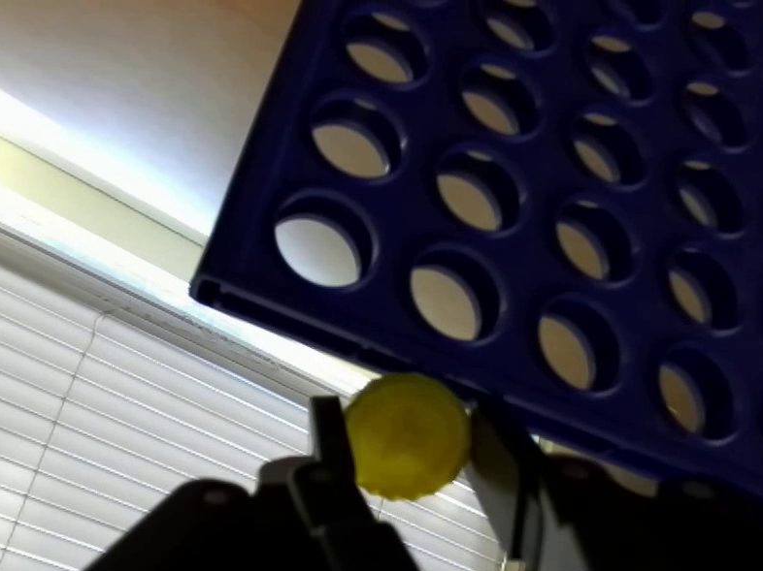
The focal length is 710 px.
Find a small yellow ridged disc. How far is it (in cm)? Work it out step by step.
Pixel: (405, 413)
Endpoints: (397, 374), (422, 496)
Span in the image = √((422 - 397)² + (496 - 374)²) = 125 px
Actual span ≈ 2.7 cm
Depth = focal length × actual span / span in the image = 710 × 2.7 / 125 = 15.3 cm
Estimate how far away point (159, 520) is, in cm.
11.2
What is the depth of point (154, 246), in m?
0.698
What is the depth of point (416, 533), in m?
0.728
